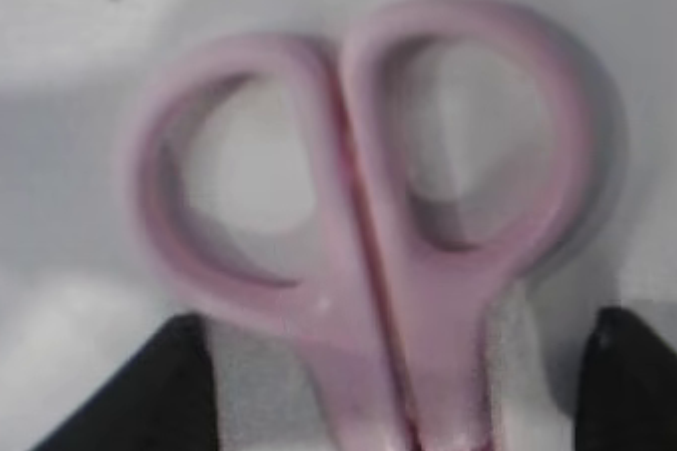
What's the left-right and up-down distance between where the gripper is pointing and the pink scissors at pixel x=370, y=192 (cm)? Tell me briefly.
Answer:
Shift 0.2 cm to the left and 2.1 cm up.
